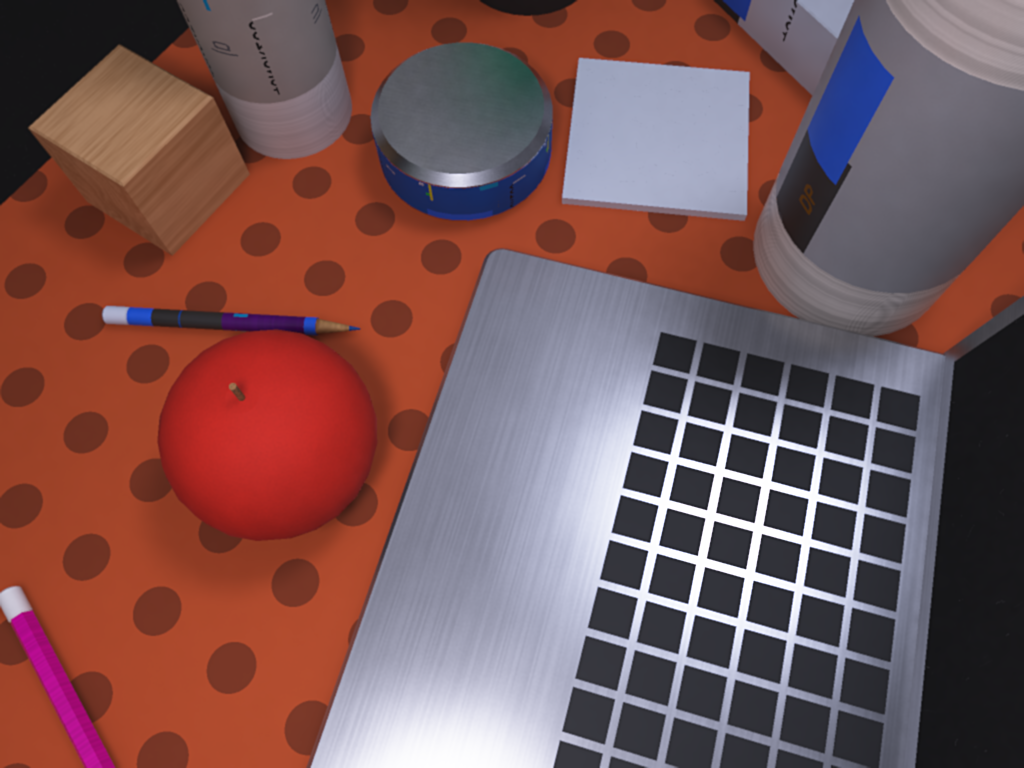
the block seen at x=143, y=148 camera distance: 0.362 metres
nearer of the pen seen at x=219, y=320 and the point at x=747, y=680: the point at x=747, y=680
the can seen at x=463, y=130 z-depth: 0.390 metres
